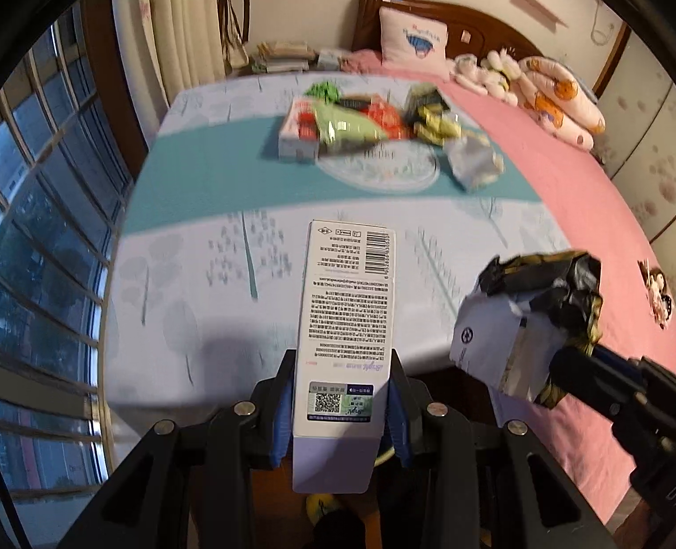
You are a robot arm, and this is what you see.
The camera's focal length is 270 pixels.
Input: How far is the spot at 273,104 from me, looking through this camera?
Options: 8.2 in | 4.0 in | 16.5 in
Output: 16.5 in
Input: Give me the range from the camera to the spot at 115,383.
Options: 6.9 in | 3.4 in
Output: 6.9 in
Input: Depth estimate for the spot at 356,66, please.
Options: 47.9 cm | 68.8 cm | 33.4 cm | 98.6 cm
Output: 98.6 cm
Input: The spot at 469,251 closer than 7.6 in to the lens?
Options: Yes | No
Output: No
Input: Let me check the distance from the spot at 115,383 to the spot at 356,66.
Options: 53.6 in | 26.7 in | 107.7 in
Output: 53.6 in
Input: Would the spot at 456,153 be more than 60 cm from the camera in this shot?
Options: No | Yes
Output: No
